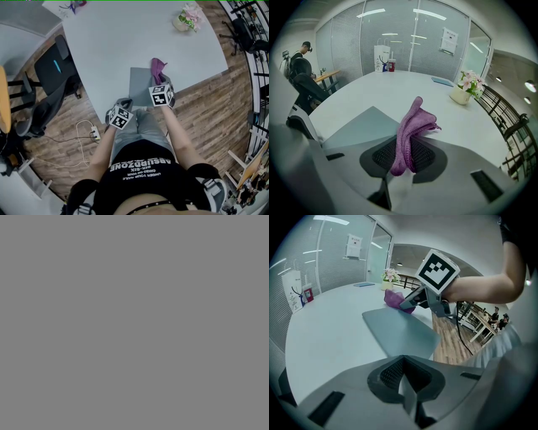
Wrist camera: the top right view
What's the 3D distance the cloth located at (x=414, y=124) to the surface at (x=389, y=116)? Measure in cm. No need to be exact. Number only.
Answer:
9
The surface at (x=448, y=109) is it farther from camera than the cloth located at (x=414, y=124)?
Answer:
Yes
Could you tell me how far apart the surface at (x=382, y=134) and the surface at (x=362, y=66) really are? Measure in cm. No need to be exact. Number only.
Answer:
177
Could you work out the distance between the surface at (x=364, y=80) and the surface at (x=448, y=109)? Measure in cm. No need to be exact. Number only.
Answer:
54
Can you tell how far the surface at (x=382, y=134) is from the camera? Measure in cm. No need to be exact. Number only.
Answer:
13
Ranking the surface at (x=413, y=78) and the surface at (x=362, y=66) by distance from the camera, which comes out farther?
Answer:
surface at (x=362, y=66)
Find the distance between the surface at (x=364, y=80) and the camera. Measure in cm. No need to be exact. Number only.
Answer:
40
